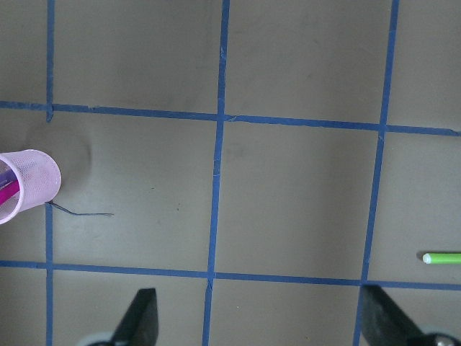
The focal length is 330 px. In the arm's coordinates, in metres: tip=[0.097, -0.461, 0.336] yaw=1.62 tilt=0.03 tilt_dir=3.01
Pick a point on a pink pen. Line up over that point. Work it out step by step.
Pink pen: at (10, 190)
Going straight down, the gripper lands at: (239, 197)
Gap right in the image ≈ -0.315 m
Gap up in the image ≈ 0.022 m
Image right, in the arm's axes = (cos(yaw), sin(yaw)) = (cos(1.62), sin(1.62)) = (-0.049, 0.999)
Image up, in the arm's axes = (-sin(yaw), cos(yaw)) = (-0.999, -0.049)
Move = gap right × image right + gap up × image up = -0.315 × (-0.049, 0.999) + 0.022 × (-0.999, -0.049) = (-0.007, -0.316) m
New position = tip + move = (0.097, -0.461) + (-0.007, -0.316) = (0.090, -0.777) m
Length of the move = √((-0.007)² + (-0.316)²) = 0.316 m
Lined up before moving (within 0.02 m)? 0.316 ≥ 0.02, so no
